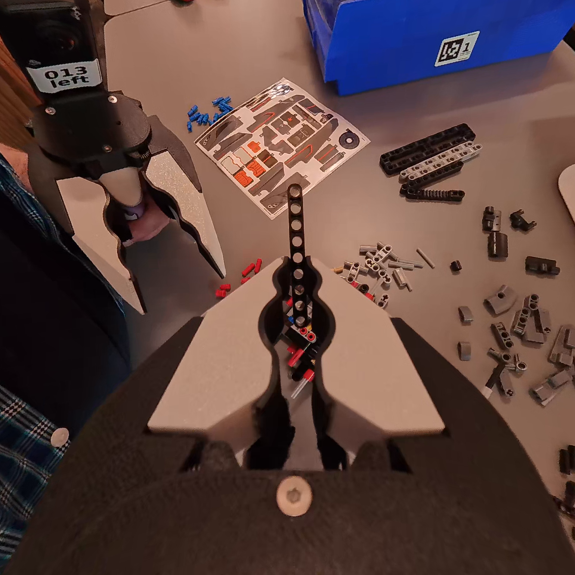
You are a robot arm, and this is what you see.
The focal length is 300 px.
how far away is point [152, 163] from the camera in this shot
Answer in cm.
22.4 centimetres.
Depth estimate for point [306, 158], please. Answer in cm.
34.9 centimetres.
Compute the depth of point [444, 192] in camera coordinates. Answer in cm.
30.0 centimetres.
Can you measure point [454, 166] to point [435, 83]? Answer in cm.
13.3 centimetres.
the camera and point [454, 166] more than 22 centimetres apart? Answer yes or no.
Yes.
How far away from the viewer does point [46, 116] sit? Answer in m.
0.210 metres.
